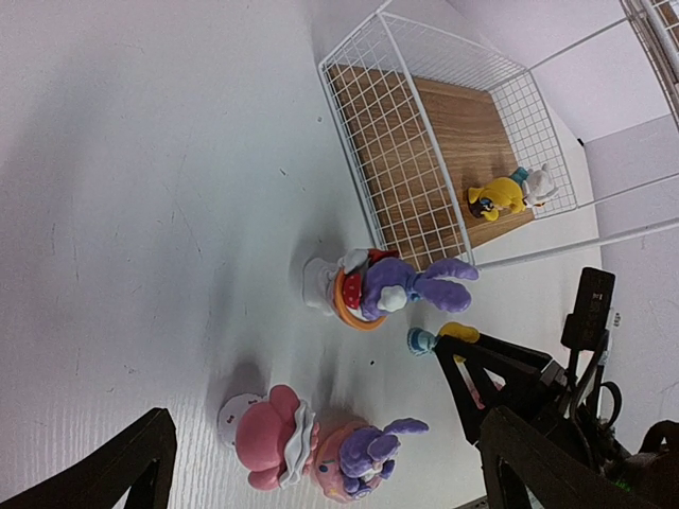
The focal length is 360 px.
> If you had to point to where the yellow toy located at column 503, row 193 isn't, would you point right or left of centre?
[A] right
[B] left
B
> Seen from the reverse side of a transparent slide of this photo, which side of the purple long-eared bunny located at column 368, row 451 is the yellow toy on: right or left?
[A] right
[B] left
B
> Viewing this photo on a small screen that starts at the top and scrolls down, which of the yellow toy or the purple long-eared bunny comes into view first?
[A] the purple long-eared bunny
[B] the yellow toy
B
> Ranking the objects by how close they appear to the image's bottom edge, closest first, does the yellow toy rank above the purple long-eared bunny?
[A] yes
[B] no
B
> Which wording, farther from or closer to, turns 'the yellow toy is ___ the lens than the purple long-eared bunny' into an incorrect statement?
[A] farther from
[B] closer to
B
